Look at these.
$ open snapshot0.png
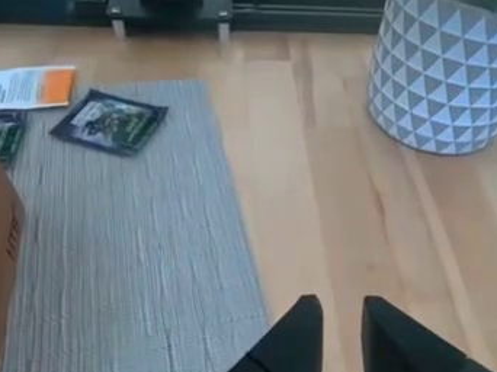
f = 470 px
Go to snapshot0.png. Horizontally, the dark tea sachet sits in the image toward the left.
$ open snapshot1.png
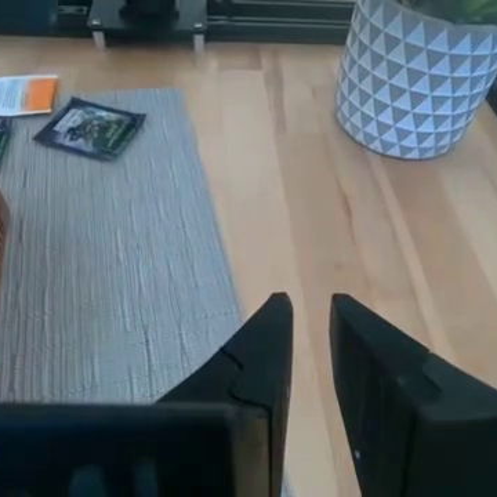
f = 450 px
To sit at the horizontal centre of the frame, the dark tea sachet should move right.
